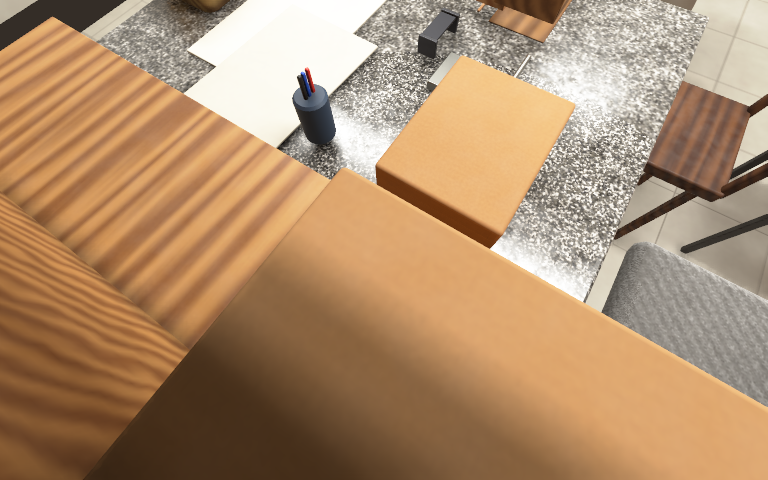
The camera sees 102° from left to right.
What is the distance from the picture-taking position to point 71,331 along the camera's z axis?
28.9 centimetres

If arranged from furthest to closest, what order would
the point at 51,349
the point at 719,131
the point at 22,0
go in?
the point at 22,0 > the point at 719,131 > the point at 51,349

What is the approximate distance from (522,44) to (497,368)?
0.92m

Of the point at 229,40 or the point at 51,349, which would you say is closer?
the point at 51,349

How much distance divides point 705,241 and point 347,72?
1.67 metres

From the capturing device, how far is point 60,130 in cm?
57.5

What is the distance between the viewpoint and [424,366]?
172 mm

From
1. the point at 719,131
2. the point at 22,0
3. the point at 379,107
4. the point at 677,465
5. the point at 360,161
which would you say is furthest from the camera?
the point at 22,0

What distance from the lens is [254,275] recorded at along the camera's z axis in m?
0.19

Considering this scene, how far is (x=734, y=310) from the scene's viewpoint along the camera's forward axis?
84.4 cm

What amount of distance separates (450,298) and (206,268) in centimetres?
42.3

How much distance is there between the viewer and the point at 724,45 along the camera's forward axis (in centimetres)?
196.2

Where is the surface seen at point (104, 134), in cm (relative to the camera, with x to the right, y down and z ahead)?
(-51.3, -19.4, 57.0)

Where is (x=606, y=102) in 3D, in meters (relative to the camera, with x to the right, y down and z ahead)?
(0.532, -0.329, 0.742)

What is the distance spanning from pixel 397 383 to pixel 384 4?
1038 millimetres

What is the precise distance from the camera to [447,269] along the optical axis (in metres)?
0.19

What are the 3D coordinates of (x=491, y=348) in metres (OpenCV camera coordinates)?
(0.061, 0.061, 0.175)

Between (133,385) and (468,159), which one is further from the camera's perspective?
(468,159)

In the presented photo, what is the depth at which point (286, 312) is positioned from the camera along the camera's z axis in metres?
0.18

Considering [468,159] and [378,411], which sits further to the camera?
[468,159]

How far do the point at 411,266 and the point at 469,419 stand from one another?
0.09 m

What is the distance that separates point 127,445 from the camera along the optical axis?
0.530 ft

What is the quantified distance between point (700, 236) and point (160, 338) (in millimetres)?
2143
